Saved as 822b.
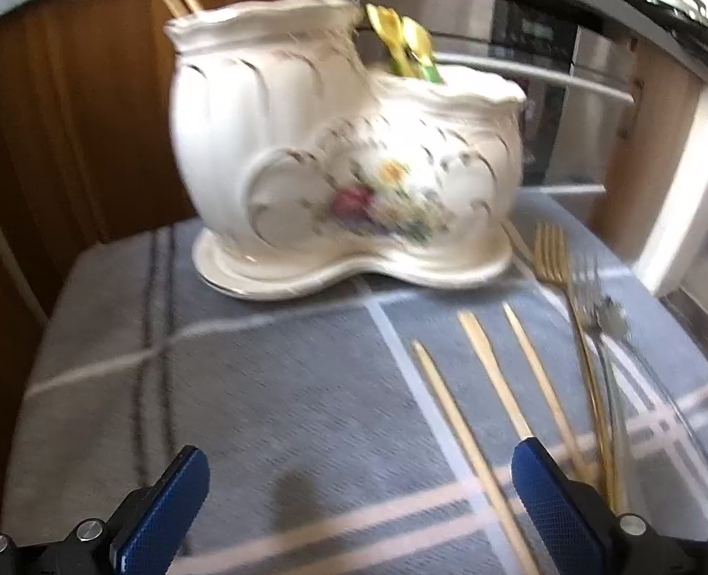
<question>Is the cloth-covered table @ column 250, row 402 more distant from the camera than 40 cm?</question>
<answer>No</answer>
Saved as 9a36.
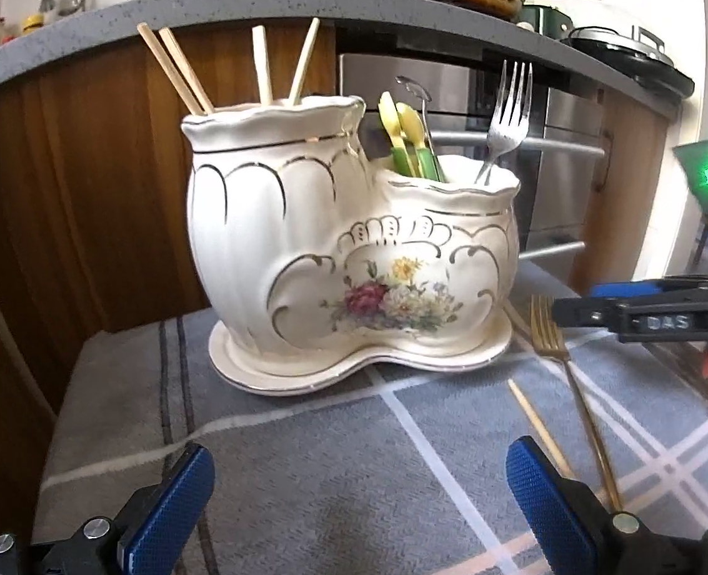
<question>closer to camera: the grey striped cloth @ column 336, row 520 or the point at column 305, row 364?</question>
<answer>Of the grey striped cloth @ column 336, row 520 and the point at column 305, row 364, nearest the camera position is the grey striped cloth @ column 336, row 520.</answer>
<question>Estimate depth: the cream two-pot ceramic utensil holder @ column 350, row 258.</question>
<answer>Seen from the camera, the cream two-pot ceramic utensil holder @ column 350, row 258 lies at a depth of 16.8 cm.</answer>
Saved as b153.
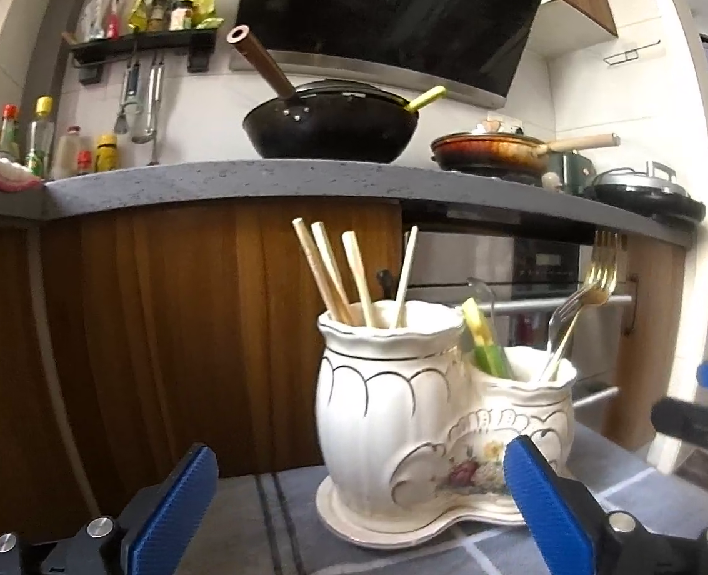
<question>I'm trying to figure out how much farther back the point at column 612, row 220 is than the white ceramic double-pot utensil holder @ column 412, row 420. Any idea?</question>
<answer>The range offset of the point at column 612, row 220 beyond the white ceramic double-pot utensil holder @ column 412, row 420 is 47.1 cm.</answer>
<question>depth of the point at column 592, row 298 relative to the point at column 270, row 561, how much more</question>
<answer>How much farther the point at column 592, row 298 is than the point at column 270, row 561 from the camera: 4.9 cm.</answer>
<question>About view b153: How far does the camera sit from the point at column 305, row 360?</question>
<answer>From the lens, the point at column 305, row 360 is about 48.4 cm away.</answer>
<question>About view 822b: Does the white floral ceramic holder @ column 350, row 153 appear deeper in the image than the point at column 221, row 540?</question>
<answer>Yes</answer>
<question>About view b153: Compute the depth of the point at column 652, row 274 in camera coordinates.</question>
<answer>In camera coordinates, the point at column 652, row 274 has a depth of 79.1 cm.</answer>
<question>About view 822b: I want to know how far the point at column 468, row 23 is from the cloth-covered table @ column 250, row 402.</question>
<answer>The distance of the point at column 468, row 23 from the cloth-covered table @ column 250, row 402 is about 52.4 cm.</answer>
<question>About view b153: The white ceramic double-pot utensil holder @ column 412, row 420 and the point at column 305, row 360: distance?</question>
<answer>A straight line from the white ceramic double-pot utensil holder @ column 412, row 420 to the point at column 305, row 360 would be 31.2 cm long.</answer>
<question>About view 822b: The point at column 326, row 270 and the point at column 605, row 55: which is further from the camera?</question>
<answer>Between the point at column 326, row 270 and the point at column 605, row 55, the one lying at greater depth is the point at column 605, row 55.</answer>
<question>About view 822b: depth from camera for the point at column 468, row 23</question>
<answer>The point at column 468, row 23 is at a depth of 41.6 cm.</answer>
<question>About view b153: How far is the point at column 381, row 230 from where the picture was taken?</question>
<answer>The image puts the point at column 381, row 230 at a depth of 50.3 cm.</answer>
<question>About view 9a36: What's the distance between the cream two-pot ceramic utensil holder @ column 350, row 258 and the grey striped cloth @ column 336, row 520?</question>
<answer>As the crow flies, the cream two-pot ceramic utensil holder @ column 350, row 258 to the grey striped cloth @ column 336, row 520 is 11.6 cm.</answer>
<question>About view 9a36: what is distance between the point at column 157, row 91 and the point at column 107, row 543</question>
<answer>A string stretched from the point at column 157, row 91 to the point at column 107, row 543 would measure 41.6 cm.</answer>
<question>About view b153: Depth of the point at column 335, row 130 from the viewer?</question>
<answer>The camera is separated from the point at column 335, row 130 by 64.6 cm.</answer>
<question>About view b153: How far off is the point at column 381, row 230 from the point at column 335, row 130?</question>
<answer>The point at column 381, row 230 lies at a distance from the point at column 335, row 130 of about 25.9 cm.</answer>
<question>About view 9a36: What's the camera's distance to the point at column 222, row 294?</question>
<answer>The camera sees the point at column 222, row 294 at a depth of 17.3 cm.</answer>
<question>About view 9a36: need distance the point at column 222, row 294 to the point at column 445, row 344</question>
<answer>The real-world distance between the point at column 222, row 294 and the point at column 445, row 344 is approximately 11.9 cm.</answer>
